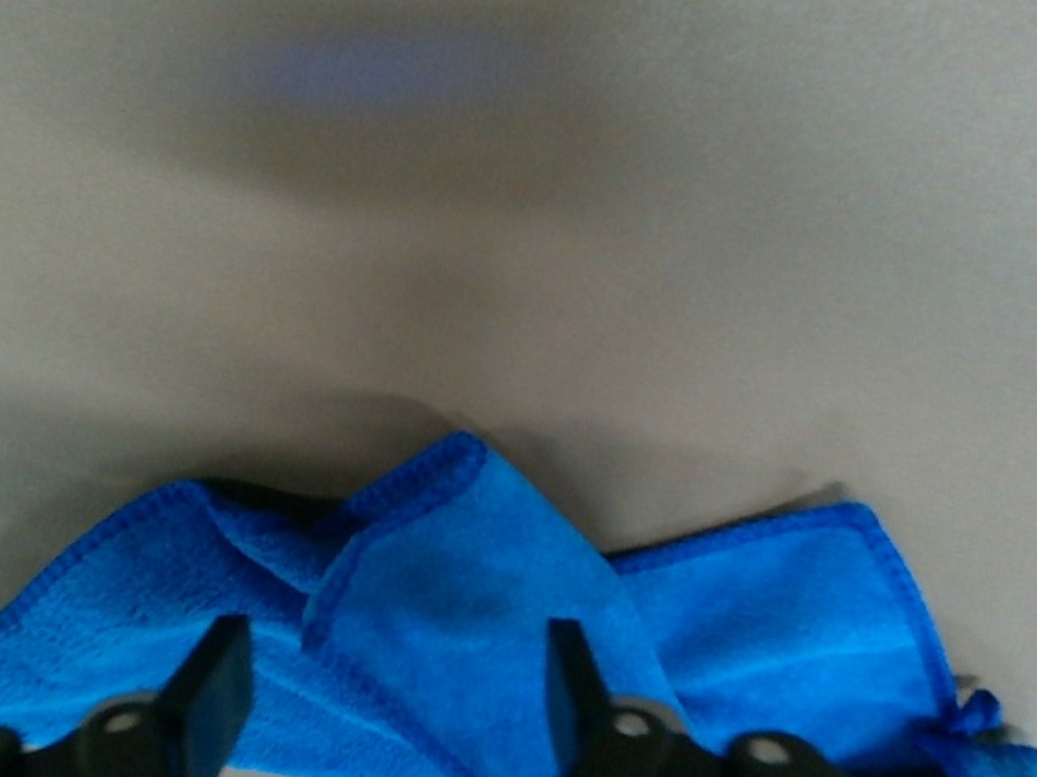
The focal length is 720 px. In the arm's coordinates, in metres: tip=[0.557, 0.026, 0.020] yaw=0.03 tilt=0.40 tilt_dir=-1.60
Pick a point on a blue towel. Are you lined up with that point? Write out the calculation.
Blue towel: at (399, 604)
Spot straight below the gripper: (404, 650)
Gap right in the picture ≈ 0.001 m
Gap up in the picture ≈ 0.017 m
Picture right, in the arm's axes = (cos(yaw), sin(yaw)) = (cos(0.03), sin(0.03)) = (1.000, 0.030)
Picture up, in the arm's axes = (-sin(yaw), cos(yaw)) = (-0.030, 1.000)
Move = gap right · picture right + gap up · picture up = 0.001 · (1.000, 0.030) + 0.017 · (-0.030, 1.000) = (0.000, 0.017) m
Goal = tip + move = (0.557, 0.026) + (0.000, 0.017) = (0.557, 0.043) m
Distance to move = √(0.000² + 0.017²) = 0.017 m
Lined up (within 0.02 m)? 0.017 < 0.02, so yes
